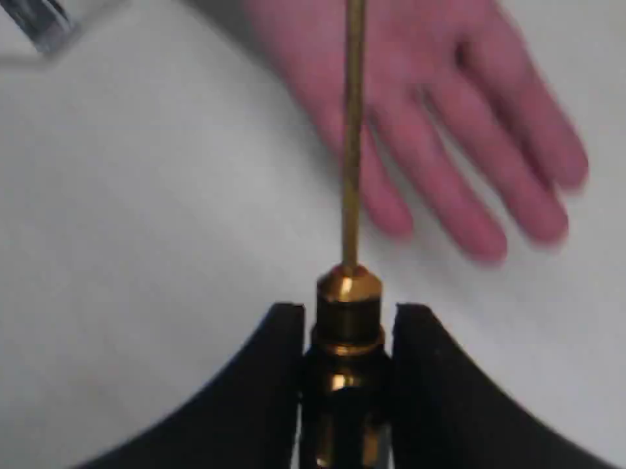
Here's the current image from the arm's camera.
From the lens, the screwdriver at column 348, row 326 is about 4 inches away.
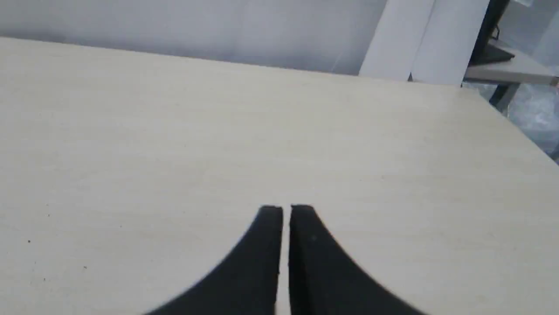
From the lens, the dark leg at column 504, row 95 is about 42 inches away.
